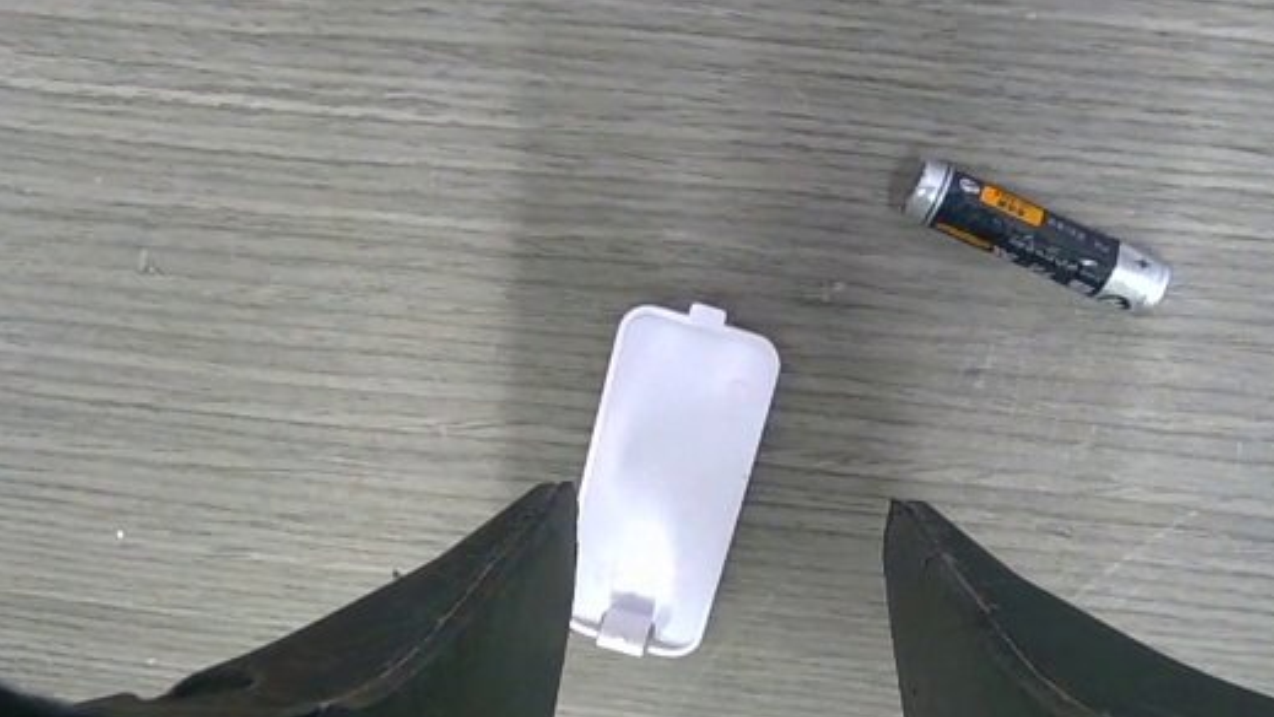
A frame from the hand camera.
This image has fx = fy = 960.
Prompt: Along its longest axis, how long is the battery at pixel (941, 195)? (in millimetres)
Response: 45 millimetres

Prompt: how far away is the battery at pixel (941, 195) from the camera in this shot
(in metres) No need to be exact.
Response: 0.15 metres

